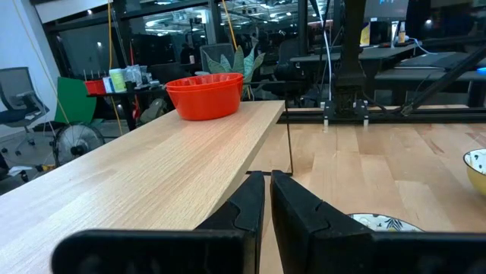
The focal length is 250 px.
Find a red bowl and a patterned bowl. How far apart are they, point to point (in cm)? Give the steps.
Red bowl: at (206, 103), depth ≈ 35.4 cm
Patterned bowl: at (471, 159), depth ≈ 37.8 cm
Offset in the image plane ≈ 41.5 cm
Depth offset = 37.8 − 35.4 = 2.4 cm
Distance = √(offset in the image plane² + depth offset²) = √(41.5² + 2.4²) = 41.6 cm
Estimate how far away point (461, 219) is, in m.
0.325
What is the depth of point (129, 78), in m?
2.838
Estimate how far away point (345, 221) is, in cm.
6.2
